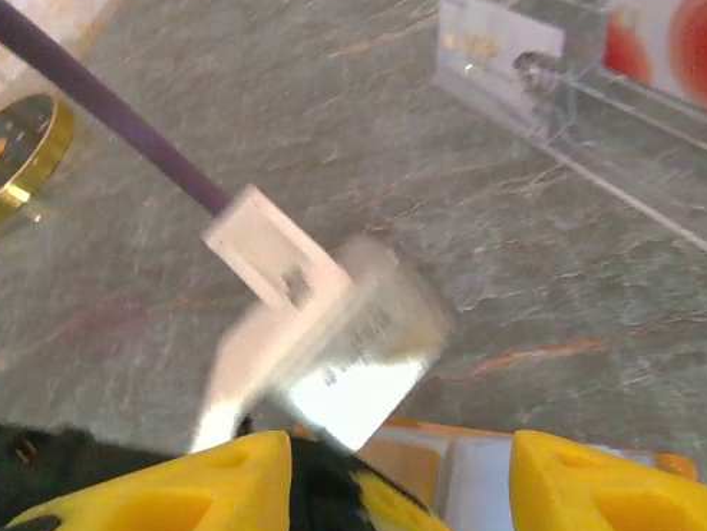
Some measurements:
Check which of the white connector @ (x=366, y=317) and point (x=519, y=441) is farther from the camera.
The white connector @ (x=366, y=317).
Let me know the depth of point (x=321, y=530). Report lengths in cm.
About 13.8 cm.
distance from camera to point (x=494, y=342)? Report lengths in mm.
About 237 mm.
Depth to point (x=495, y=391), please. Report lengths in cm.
About 22.7 cm.
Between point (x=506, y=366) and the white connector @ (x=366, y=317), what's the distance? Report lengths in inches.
About 5.0 in.
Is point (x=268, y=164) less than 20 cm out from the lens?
No.
